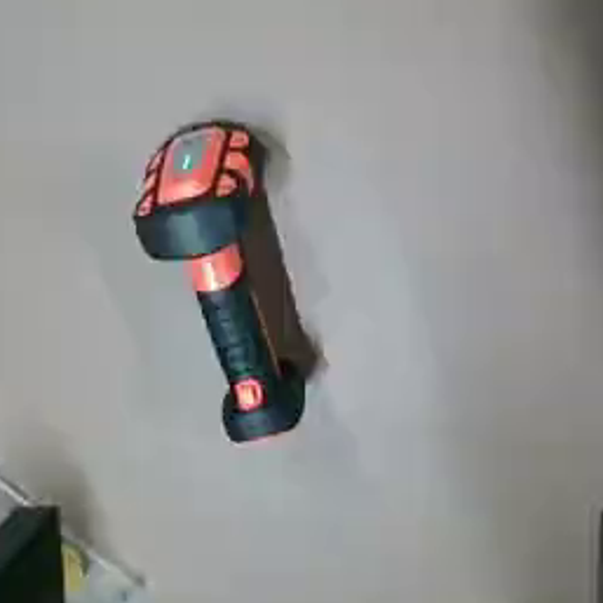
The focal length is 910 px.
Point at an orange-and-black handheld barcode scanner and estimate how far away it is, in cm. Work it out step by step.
Location: (200, 186)
Endpoints: (189, 127), (242, 439)
Size in the image = √((242 − 189)² + (439 − 127)²) = 316 px
True size ≈ 20.0 cm
Distance = focal length × true size ÷ size in the image = 910 × 20.0 ÷ 316 = 57.6 cm
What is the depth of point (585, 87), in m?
0.583
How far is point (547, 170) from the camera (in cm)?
59.4
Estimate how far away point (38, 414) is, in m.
0.647
